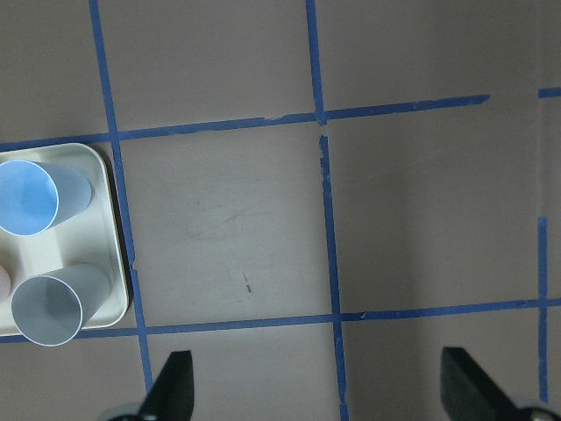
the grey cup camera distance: 471 millimeters
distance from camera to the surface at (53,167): 431 millimeters
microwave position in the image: No microwave visible
